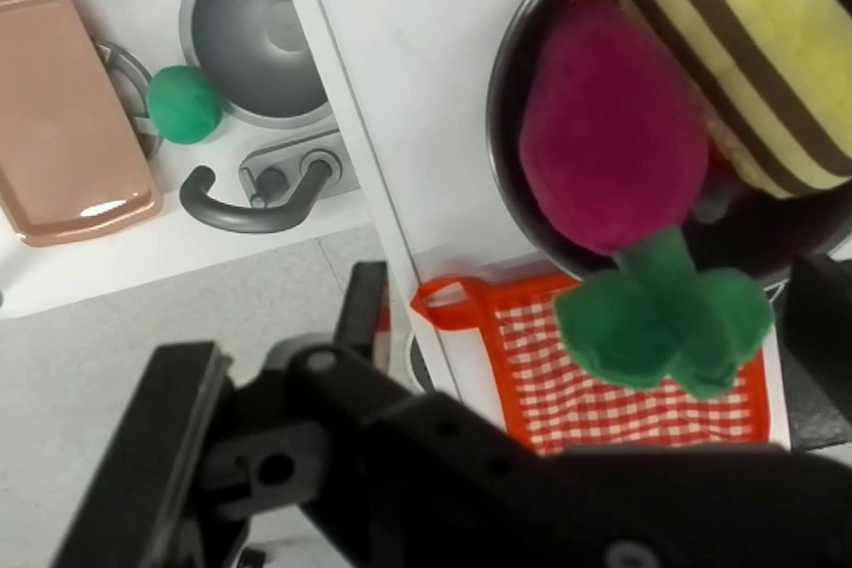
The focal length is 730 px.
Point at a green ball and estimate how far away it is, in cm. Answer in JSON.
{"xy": [183, 98], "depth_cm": 61.4}
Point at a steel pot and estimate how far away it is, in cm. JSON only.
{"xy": [772, 230], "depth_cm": 22.6}
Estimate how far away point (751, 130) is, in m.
0.196
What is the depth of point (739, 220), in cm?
23.1
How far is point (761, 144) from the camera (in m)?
0.196
